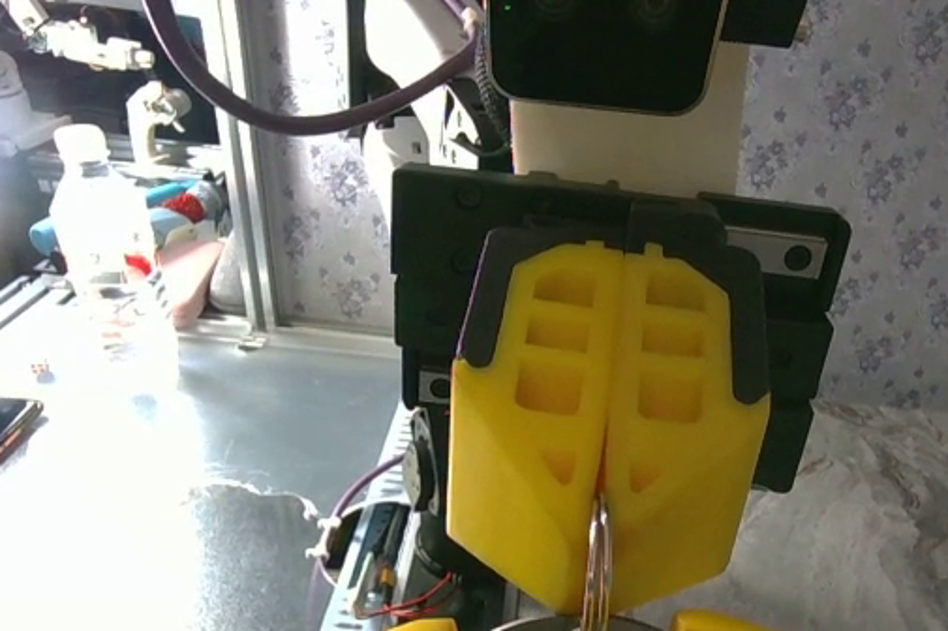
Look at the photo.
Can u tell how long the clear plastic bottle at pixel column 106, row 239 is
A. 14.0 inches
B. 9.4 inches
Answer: B.
